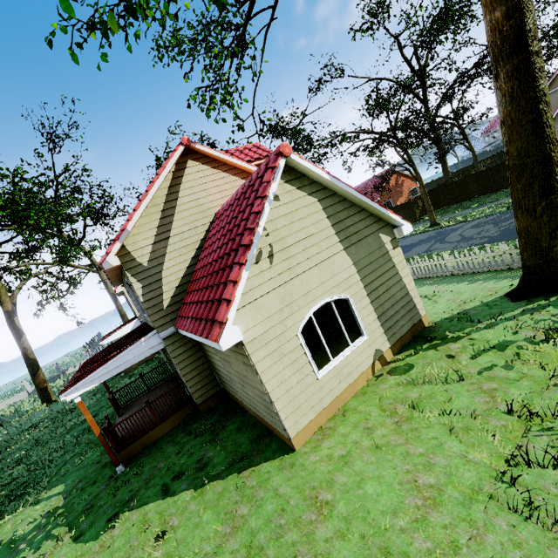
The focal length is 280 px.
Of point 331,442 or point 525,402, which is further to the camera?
point 331,442

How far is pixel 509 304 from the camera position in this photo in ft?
27.2

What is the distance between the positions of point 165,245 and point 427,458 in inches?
382

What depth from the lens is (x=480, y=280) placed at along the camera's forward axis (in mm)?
10758

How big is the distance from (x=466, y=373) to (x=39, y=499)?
45.8 feet

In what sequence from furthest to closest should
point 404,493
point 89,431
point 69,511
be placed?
1. point 89,431
2. point 69,511
3. point 404,493

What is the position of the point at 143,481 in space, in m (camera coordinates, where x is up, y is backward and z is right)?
(-5.82, -8.02, -3.90)

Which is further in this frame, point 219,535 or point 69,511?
point 69,511

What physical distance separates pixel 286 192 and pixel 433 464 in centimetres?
635

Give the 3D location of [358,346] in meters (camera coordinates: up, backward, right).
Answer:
(-1.87, -7.71, 2.20)

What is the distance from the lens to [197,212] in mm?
10930

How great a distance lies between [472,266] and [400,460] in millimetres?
9610

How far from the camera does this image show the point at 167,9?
6953 mm

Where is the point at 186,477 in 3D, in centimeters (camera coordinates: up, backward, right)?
(-526, -739, -246)

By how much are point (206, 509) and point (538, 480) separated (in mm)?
6096

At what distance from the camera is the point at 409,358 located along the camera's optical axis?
26.0ft

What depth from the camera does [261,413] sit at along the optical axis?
300 inches

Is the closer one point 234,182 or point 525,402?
point 525,402

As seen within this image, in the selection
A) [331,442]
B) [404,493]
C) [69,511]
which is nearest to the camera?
[404,493]

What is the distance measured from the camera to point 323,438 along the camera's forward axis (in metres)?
6.52

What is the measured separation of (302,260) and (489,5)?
7720 mm

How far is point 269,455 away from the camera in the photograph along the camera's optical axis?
6.77 m

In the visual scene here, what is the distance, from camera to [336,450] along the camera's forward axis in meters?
6.02
